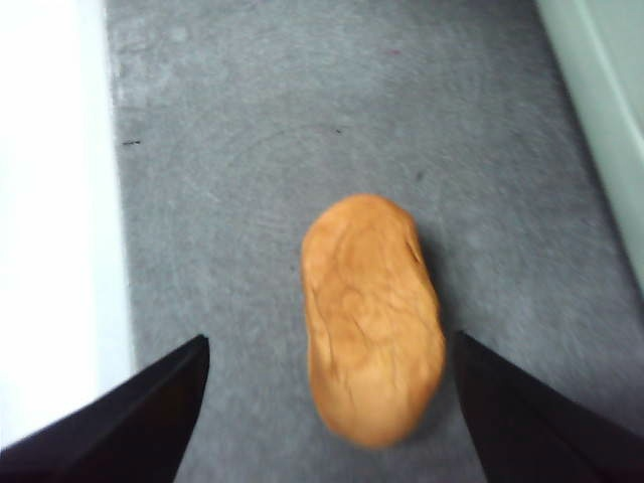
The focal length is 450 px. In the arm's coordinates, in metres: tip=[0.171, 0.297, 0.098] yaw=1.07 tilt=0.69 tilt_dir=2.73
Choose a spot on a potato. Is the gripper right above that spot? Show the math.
Potato: pixel (376, 341)
Spot straight below the gripper: (339, 356)
Error right in the picture ≈ 0.013 m
Error up in the picture ≈ 0.005 m
Picture right, in the arm's axes = (cos(yaw), sin(yaw)) = (cos(1.07), sin(1.07)) = (0.480, 0.877)
Picture up, in the arm's axes = (-sin(yaw), cos(yaw)) = (-0.877, 0.480)
Move = error right * picture right + error up * picture up = 0.013 * (0.480, 0.877) + 0.005 * (-0.877, 0.480) = (0.002, 0.014) m
Goal = tip + move = (0.171, 0.297) + (0.002, 0.014) = (0.173, 0.311) m
Length of the move = sqrt(0.002^2 + 0.014^2) = 0.014 m
Lined up (within 0.02 m)? 0.014 < 0.02, so yes
